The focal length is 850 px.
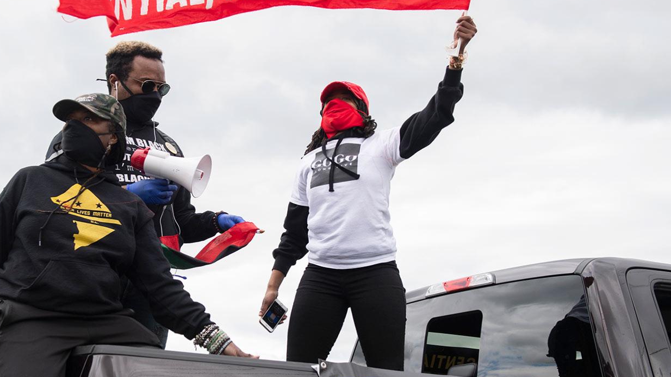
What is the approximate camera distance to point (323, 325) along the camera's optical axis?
11.6 feet

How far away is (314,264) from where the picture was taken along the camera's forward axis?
3.62m

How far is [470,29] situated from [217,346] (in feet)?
5.77

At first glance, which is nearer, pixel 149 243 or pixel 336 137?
pixel 149 243

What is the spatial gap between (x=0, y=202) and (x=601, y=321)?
2.13 metres

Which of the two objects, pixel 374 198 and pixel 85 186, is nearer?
pixel 85 186

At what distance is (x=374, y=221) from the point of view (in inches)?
139

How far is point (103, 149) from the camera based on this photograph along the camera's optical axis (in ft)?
9.64

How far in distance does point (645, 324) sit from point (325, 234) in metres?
1.29

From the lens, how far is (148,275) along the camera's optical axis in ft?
9.46

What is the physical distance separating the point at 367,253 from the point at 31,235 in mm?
1403

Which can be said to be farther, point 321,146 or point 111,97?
point 321,146

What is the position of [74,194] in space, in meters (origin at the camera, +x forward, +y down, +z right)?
(2.72, 0.02, -0.85)

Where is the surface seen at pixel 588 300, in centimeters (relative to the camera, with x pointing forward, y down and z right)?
(319, 42, 93)

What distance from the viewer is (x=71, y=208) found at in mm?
2668

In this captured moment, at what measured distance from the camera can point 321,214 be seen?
3.64 m

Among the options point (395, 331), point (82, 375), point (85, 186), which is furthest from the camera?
point (395, 331)

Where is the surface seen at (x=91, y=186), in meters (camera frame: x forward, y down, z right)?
(2.81, -0.01, -0.82)

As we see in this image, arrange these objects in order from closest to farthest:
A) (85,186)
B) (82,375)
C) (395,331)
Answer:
1. (82,375)
2. (85,186)
3. (395,331)

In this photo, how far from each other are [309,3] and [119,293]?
2.60 m

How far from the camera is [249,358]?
226 centimetres

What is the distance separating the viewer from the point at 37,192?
269cm

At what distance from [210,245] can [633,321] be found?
179 centimetres
